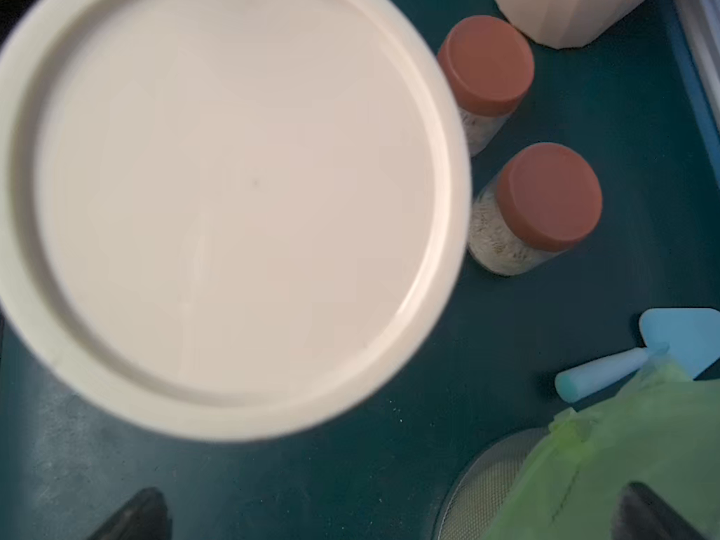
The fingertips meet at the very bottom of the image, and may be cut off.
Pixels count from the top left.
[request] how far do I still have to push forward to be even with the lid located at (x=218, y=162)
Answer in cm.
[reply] About 1.4 centimetres along the axis.
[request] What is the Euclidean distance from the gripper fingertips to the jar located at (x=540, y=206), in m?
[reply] I'd put it at 0.312 metres.
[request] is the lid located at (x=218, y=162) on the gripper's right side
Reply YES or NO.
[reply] NO
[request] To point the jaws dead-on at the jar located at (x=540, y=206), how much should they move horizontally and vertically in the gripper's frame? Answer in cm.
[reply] It's 12.3 centimetres right and 5.0 centimetres down in the gripper's frame.
